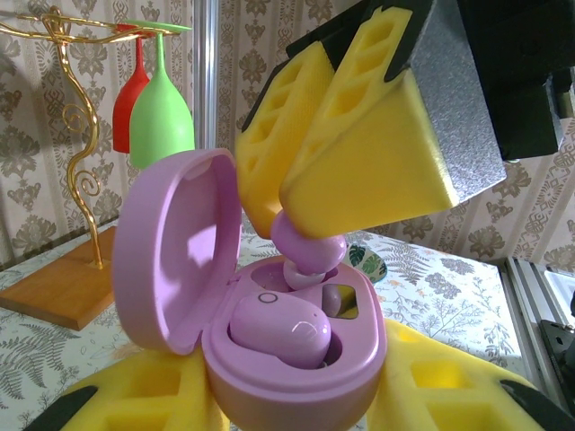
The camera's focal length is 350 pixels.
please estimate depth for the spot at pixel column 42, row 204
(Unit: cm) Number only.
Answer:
54.9
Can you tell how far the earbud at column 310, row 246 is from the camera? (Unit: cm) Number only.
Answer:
8.5
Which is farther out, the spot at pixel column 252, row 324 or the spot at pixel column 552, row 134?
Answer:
spot at pixel column 552, row 134
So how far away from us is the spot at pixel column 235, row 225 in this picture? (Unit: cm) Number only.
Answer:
10.8
